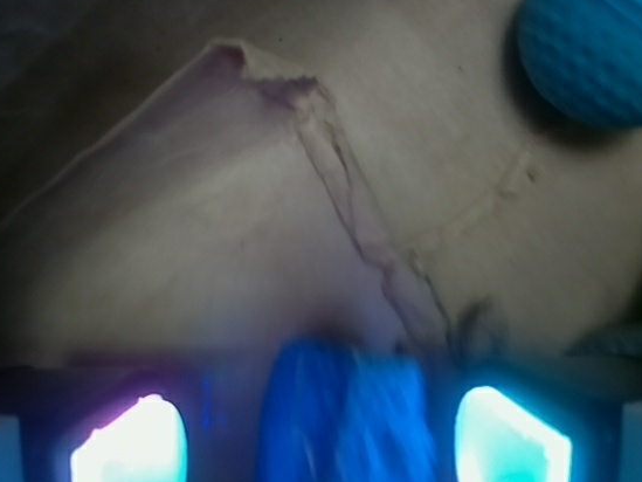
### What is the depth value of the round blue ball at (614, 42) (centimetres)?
6.9 centimeters

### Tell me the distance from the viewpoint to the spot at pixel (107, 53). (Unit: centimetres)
7.9 centimeters

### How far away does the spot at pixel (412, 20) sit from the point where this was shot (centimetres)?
9.1 centimeters

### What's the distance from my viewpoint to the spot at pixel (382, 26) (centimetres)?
9.0 centimeters

